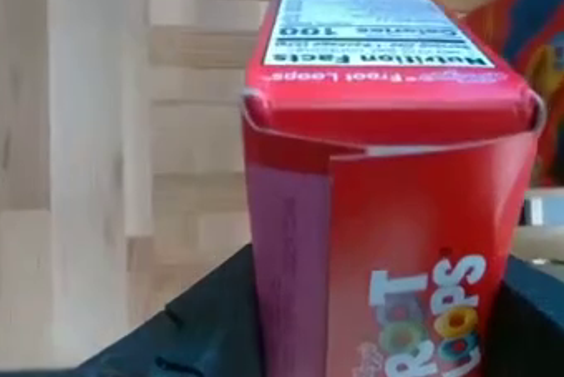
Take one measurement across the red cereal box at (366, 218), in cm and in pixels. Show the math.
True size: about 3.7 cm
Edge pixels: (251, 218), (516, 218)
Apparent size = 516 - 251 = 265 px
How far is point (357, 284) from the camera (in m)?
0.076
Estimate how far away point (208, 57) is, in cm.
20.0
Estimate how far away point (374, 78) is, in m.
0.073
